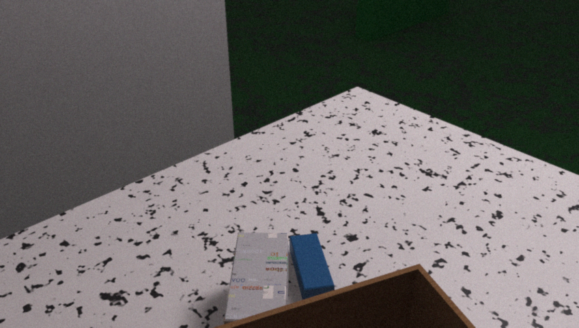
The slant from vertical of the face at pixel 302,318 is 0°.
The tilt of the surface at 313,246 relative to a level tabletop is 0°.
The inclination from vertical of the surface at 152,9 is 0°.
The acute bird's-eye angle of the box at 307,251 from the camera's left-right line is 80°.
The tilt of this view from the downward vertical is 57°.
